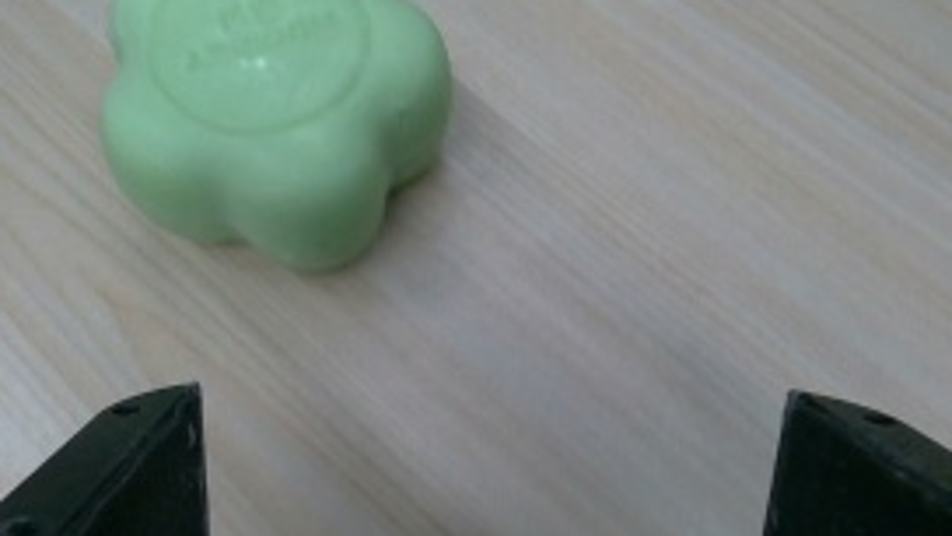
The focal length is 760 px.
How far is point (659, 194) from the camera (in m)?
0.165
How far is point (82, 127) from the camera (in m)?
0.167
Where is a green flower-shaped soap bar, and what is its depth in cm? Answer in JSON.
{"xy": [274, 103], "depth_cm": 12.9}
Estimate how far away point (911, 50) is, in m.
0.176
